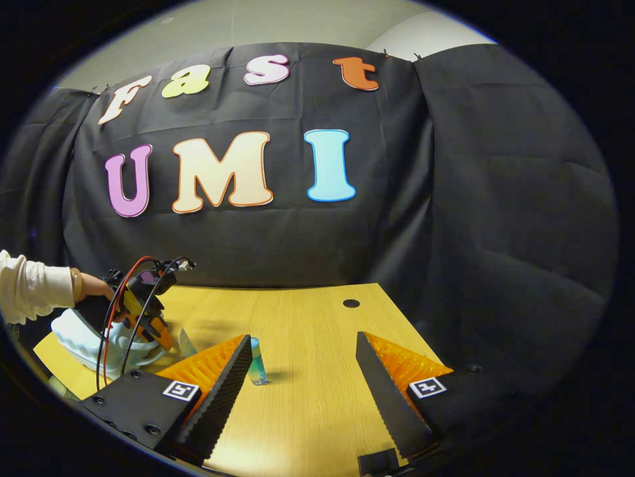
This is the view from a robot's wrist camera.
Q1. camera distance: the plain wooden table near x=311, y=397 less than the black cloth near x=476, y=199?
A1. yes

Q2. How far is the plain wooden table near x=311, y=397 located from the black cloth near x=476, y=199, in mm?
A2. 893 mm

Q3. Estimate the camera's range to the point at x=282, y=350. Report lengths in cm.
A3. 44.0 cm

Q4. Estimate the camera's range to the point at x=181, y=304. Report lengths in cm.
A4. 60.8 cm

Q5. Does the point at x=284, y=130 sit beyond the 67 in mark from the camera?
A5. no

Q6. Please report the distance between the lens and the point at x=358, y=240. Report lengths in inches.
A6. 31.8 in

